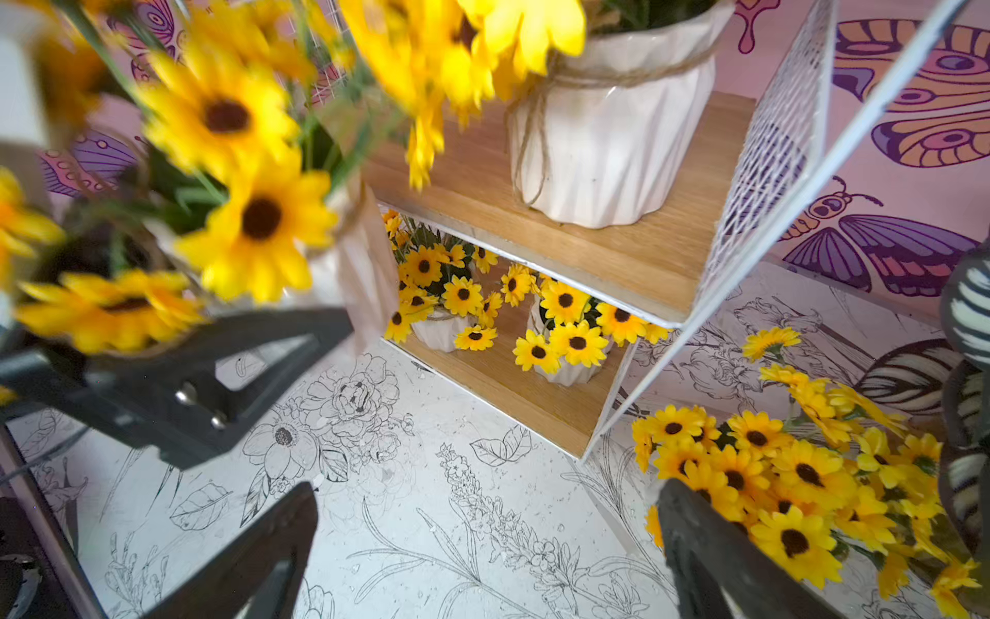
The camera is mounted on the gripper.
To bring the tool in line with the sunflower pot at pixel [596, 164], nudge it right.
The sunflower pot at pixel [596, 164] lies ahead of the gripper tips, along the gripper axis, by 96 millimetres.
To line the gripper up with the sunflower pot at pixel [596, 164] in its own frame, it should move 46 millimetres to the right and 71 millimetres up.
